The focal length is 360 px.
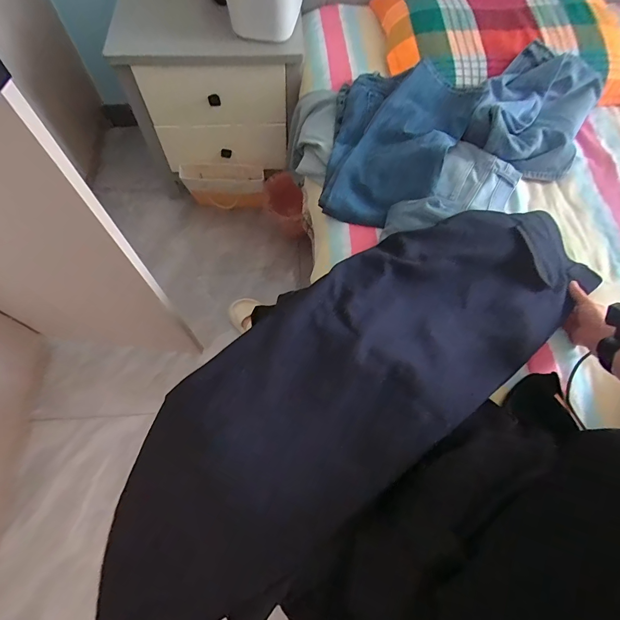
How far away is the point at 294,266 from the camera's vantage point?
1.198 meters

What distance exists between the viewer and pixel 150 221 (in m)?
1.356

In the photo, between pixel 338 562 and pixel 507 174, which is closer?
pixel 338 562

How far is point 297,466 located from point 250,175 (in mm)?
978

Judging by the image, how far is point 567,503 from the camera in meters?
0.318

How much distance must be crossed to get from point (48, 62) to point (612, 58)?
160.5 centimetres

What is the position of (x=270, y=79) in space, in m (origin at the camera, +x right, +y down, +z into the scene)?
(-0.103, -0.603, 0.942)

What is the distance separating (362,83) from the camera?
2.736 ft

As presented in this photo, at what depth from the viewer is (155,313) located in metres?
0.969

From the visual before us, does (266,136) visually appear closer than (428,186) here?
No

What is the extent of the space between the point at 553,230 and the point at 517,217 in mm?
77

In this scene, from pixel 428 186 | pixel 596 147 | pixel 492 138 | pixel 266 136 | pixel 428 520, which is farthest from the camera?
pixel 266 136

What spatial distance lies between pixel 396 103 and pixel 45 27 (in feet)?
3.522

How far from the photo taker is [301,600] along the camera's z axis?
1.208 feet

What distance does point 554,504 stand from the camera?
0.323m

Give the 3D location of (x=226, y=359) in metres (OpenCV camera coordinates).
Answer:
(-0.116, 0.068, 0.499)

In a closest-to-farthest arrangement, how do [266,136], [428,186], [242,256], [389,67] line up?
[428,186]
[389,67]
[266,136]
[242,256]

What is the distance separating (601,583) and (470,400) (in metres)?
0.217

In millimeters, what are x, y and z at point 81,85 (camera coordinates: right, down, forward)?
(-776, -760, 1218)

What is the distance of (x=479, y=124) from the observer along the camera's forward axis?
793 mm

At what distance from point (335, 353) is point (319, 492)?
0.172 m

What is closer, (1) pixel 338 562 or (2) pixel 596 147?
(1) pixel 338 562

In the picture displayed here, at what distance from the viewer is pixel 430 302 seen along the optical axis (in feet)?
1.897
